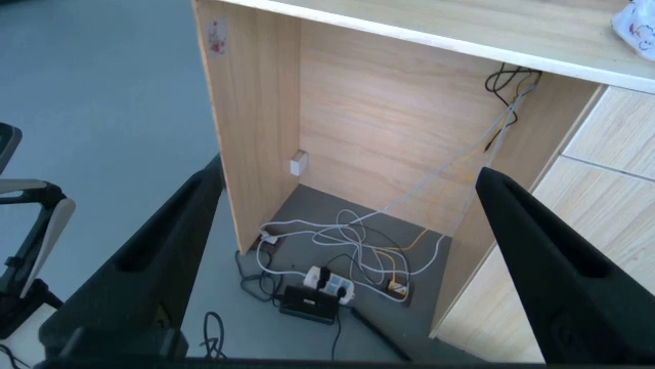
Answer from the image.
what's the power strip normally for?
Powering several devices from one outlet
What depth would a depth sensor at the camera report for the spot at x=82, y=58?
about 2.24m
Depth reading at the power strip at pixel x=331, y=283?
about 1.25m
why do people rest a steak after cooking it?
So it keeps more of its juices when cut
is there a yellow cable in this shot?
Yes, there is.
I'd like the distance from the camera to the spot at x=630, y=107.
about 0.51m
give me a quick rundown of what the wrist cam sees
The view looks down at a light wood desk with an open space underneath, where white, yellow and black cables lie tangled on a grey floor. A power strip and a black adapter sit among the cables. Two dark gripper fingers frame the shot, and part of a chair shows at the left edge.
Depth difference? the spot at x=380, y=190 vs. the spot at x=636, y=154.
about 0.89m
